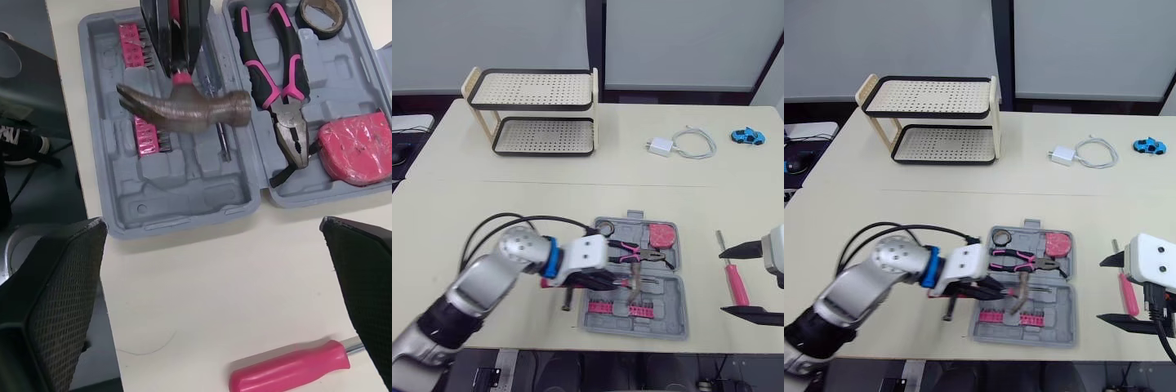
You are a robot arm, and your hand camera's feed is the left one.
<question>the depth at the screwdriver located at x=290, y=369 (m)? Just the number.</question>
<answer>0.220</answer>
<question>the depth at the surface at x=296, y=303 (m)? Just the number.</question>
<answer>0.246</answer>
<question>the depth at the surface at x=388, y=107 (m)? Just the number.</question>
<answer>0.264</answer>
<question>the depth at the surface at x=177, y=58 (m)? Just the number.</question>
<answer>0.189</answer>
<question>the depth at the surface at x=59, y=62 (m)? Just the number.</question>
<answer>0.282</answer>
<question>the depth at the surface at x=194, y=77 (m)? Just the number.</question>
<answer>0.273</answer>
